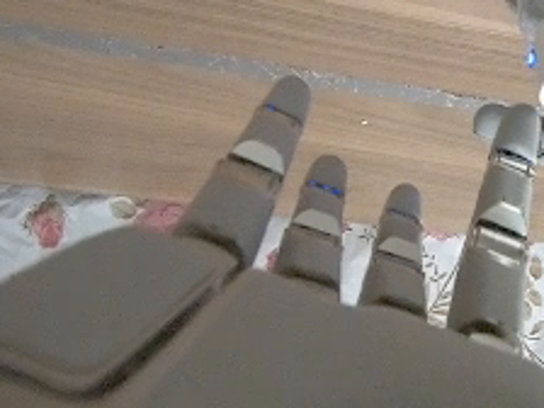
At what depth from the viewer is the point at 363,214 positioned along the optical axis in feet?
1.924

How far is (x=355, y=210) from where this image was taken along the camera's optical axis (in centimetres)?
57.6

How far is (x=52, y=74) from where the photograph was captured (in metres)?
0.422

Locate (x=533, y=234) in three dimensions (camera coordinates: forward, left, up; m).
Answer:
(0.581, -0.303, -0.035)

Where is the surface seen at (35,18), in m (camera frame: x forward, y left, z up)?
(0.369, 0.127, 0.100)

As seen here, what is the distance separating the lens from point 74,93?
44.2 centimetres

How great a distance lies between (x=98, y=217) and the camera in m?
0.632

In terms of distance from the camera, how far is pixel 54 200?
2.073 ft

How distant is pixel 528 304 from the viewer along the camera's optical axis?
58.5 cm

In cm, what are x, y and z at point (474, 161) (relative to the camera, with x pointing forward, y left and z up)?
(43.6, -17.2, 3.3)

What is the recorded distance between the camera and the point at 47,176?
1.939ft

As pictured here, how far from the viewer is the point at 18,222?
24.76 inches
